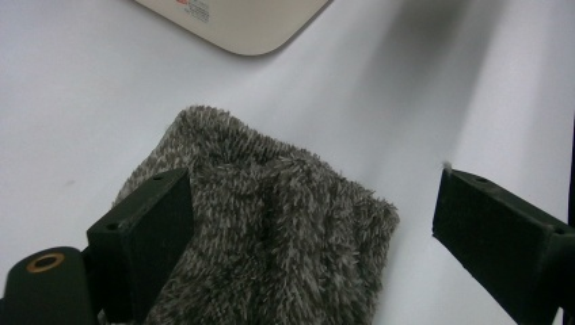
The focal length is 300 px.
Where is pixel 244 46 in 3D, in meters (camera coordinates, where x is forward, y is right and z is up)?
(0.192, -0.028, 0.076)

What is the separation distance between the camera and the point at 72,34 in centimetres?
20.9

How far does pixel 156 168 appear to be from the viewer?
15.0cm

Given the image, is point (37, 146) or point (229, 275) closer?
point (229, 275)

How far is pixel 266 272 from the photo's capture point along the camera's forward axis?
118 mm

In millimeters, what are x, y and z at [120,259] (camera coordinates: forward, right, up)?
(61, -35, -20)

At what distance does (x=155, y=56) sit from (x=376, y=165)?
0.166 metres

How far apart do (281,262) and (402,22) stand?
21.2 centimetres

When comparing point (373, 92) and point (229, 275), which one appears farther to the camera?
point (373, 92)

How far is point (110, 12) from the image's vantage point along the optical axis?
0.721ft

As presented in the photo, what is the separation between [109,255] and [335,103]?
160mm

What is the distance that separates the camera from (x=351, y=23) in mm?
226

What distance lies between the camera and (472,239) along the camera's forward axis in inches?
3.15

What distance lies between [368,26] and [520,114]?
4.82 inches

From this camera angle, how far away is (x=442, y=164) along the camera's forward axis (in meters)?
0.177

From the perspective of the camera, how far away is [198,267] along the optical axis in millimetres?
123

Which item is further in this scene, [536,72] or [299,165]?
[536,72]

